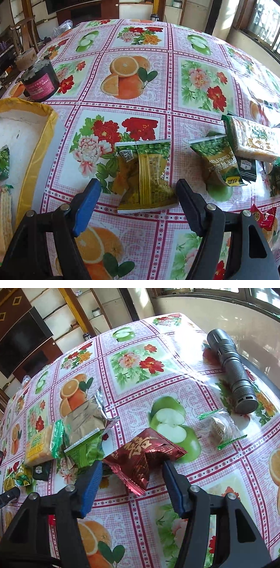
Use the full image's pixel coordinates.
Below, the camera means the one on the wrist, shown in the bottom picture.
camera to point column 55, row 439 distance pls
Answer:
That's 14.4 centimetres.
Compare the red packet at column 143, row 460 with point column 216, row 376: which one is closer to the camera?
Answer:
I'd say the red packet at column 143, row 460.
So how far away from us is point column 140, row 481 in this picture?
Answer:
I'd say 10.6 centimetres.
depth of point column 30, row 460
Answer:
About 14.8 centimetres.
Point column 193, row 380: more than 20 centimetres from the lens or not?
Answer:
No
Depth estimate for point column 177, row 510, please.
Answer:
It's 6.8 centimetres away.
